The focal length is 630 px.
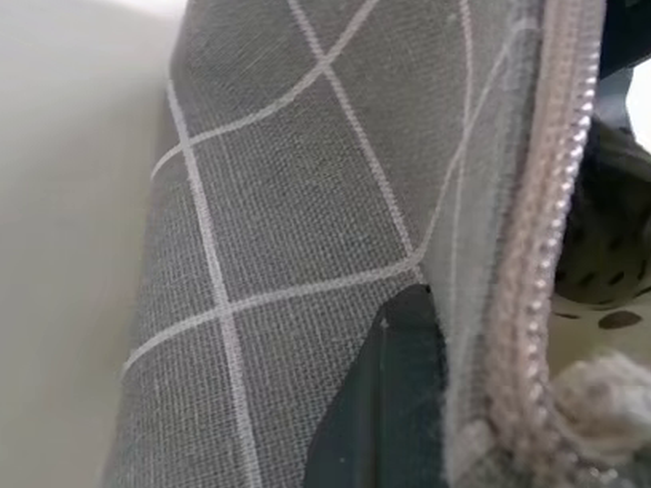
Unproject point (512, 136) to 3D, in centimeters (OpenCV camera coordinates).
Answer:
(1.8, -1.0, 5.9)

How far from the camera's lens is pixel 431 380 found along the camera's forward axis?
0.220 feet

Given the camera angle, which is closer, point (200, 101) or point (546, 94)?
point (546, 94)

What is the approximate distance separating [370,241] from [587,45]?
5.3cm

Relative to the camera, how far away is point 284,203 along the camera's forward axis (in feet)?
0.392

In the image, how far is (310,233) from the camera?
112 mm

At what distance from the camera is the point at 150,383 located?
0.108 m

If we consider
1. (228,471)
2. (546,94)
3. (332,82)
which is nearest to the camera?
(546,94)

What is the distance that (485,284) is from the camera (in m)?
0.057

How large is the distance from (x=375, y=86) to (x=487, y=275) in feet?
0.222

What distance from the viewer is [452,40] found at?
0.096 meters

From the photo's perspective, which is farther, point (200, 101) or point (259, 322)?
point (200, 101)

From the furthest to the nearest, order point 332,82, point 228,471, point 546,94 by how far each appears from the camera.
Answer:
1. point 332,82
2. point 228,471
3. point 546,94

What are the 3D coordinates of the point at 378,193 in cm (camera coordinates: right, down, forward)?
(1.0, -0.9, 11.2)

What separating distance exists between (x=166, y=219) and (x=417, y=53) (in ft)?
0.197

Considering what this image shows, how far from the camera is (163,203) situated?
0.447 ft

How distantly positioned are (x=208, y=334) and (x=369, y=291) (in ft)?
0.090

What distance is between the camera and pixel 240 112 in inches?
5.47

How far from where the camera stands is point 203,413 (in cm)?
9.6

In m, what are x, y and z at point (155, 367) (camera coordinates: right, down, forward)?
(-0.028, 0.021, 0.109)

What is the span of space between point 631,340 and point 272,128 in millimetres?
88

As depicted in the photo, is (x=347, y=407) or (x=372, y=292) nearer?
(x=347, y=407)

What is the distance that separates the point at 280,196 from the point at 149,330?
0.111ft
